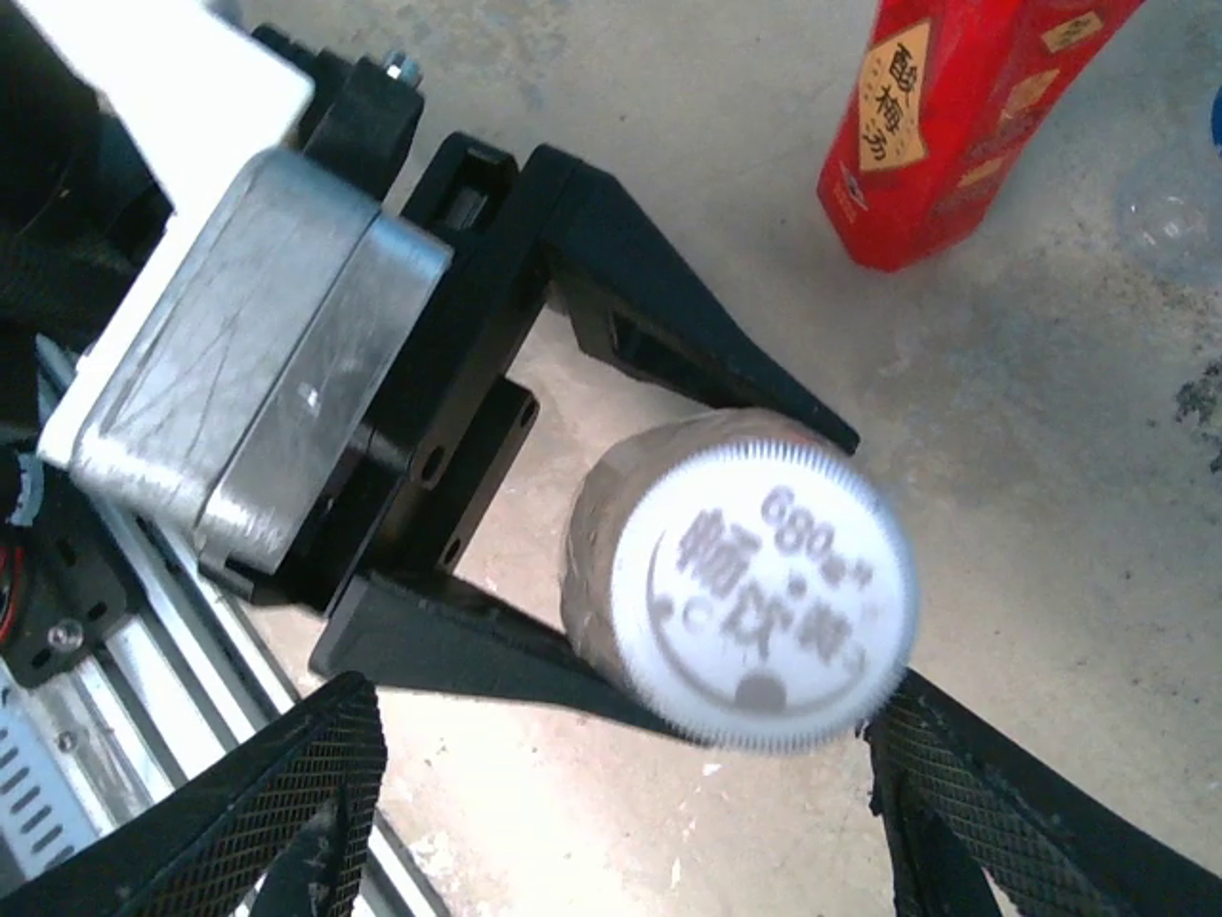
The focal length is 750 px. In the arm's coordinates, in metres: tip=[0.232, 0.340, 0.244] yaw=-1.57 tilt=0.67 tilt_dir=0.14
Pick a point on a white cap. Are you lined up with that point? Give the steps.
White cap: at (766, 602)
Where the gripper would land if it went straight down: (685, 626)
Gap right in the picture ≈ 0.017 m
Gap up in the picture ≈ 0.014 m
Picture right, in the arm's axes = (cos(yaw), sin(yaw)) = (cos(-1.57), sin(-1.57)) = (0.001, -1.000)
Picture up, in the arm's axes = (-sin(yaw), cos(yaw)) = (1.000, 0.001)
Move = gap right · picture right + gap up · picture up = 0.017 · (0.001, -1.000) + 0.014 · (1.000, 0.001) = (0.014, -0.017) m
Goal = tip + move = (0.232, 0.340) + (0.014, -0.017) = (0.246, 0.323) m
Distance to move = √(0.014² + (-0.017)²) = 0.022 m
Lined up (within 0.02 m)? 0.022 ≥ 0.02, so no
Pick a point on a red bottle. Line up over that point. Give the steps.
Red bottle: at (961, 77)
Where the gripper would land if it went straight down: (685, 626)
Gap right in the picture ≈ 0.087 m
Gap up in the picture ≈ 0.157 m
Picture right, in the arm's axes = (cos(yaw), sin(yaw)) = (cos(-1.57), sin(-1.57)) = (0.001, -1.000)
Picture up, in the arm's axes = (-sin(yaw), cos(yaw)) = (1.000, 0.001)
Move = gap right · picture right + gap up · picture up = 0.087 · (0.001, -1.000) + 0.157 · (1.000, 0.001) = (0.157, -0.087) m
Goal = tip + move = (0.232, 0.340) + (0.157, -0.087) = (0.389, 0.253) m
Distance to move = √(0.157² + (-0.087)²) = 0.179 m
Lined up before moving (within 0.02 m)? 0.179 ≥ 0.02, so no
